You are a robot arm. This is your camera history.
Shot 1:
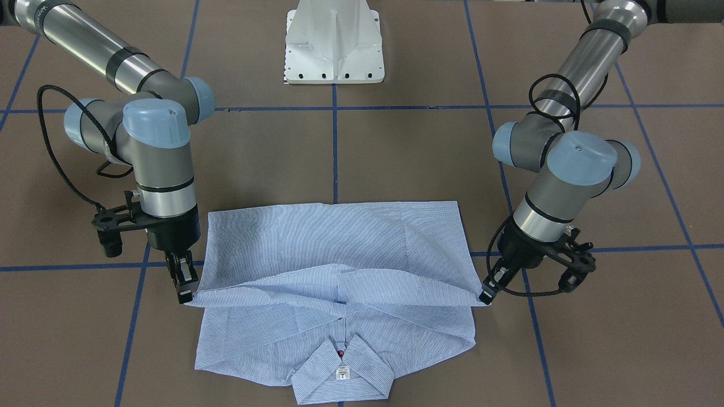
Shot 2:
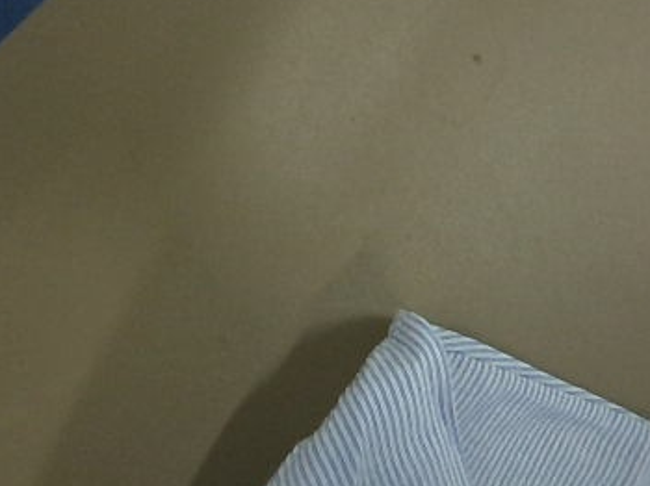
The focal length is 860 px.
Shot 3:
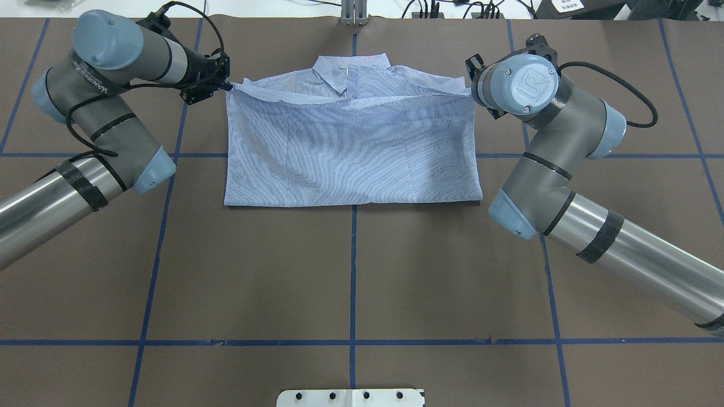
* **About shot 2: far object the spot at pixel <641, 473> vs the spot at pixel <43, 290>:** the spot at pixel <641, 473>
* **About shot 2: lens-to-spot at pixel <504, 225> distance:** 30.3 cm
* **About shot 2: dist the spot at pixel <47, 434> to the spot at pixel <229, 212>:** 7.9 cm
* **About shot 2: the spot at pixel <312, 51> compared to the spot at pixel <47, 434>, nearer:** the spot at pixel <47, 434>
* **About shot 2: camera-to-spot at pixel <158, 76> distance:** 25.0 cm
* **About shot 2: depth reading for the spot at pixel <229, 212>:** 25.7 cm
